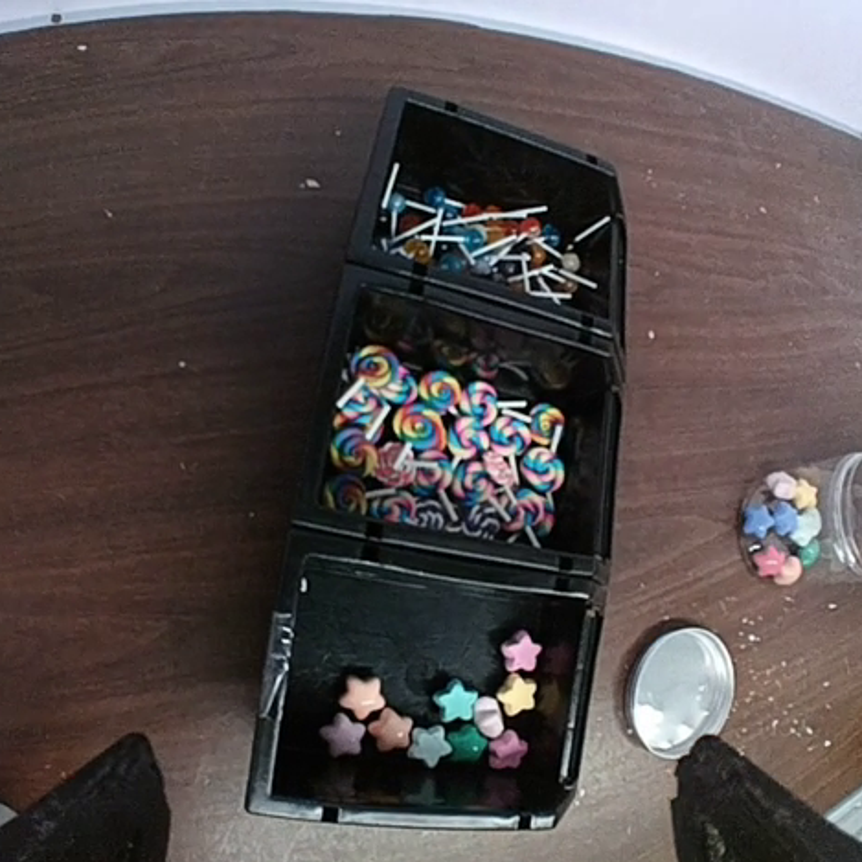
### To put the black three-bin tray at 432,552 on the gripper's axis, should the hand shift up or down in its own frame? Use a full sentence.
For pointing at the black three-bin tray at 432,552, the required vertical shift in the gripper frame is down.

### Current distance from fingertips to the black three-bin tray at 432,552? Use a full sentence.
The black three-bin tray at 432,552 sits 0.165m from the gripper's fingertips.

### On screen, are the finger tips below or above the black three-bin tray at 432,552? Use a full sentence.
In the photo, the finger tips are below the black three-bin tray at 432,552.

